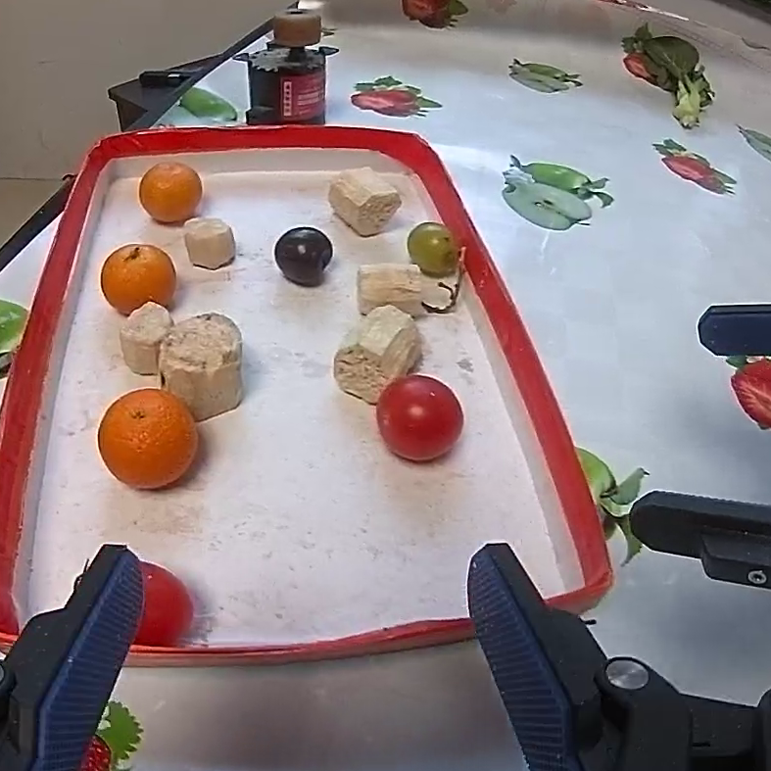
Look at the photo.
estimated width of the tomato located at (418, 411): 3.2 cm
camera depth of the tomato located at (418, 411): 21.2 cm
